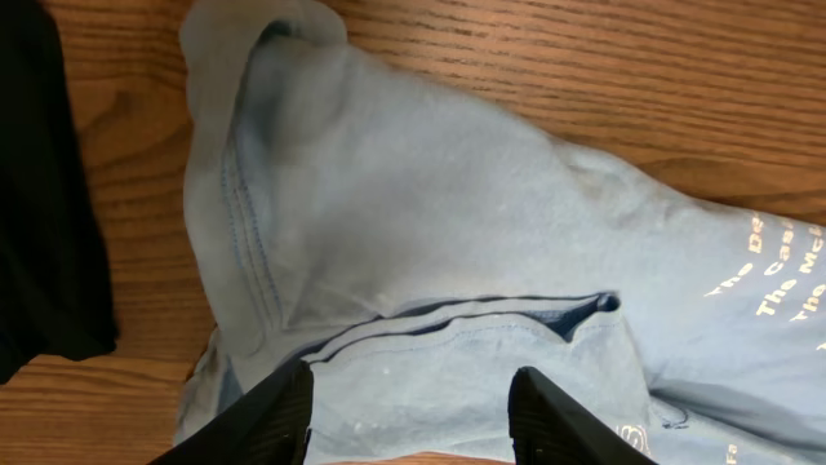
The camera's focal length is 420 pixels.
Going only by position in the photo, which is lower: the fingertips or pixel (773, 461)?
pixel (773, 461)

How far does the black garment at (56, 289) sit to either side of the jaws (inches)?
left 5.2 inches

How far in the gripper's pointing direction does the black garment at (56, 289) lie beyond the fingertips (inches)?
2.3 inches

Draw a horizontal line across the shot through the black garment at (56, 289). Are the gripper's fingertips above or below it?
below

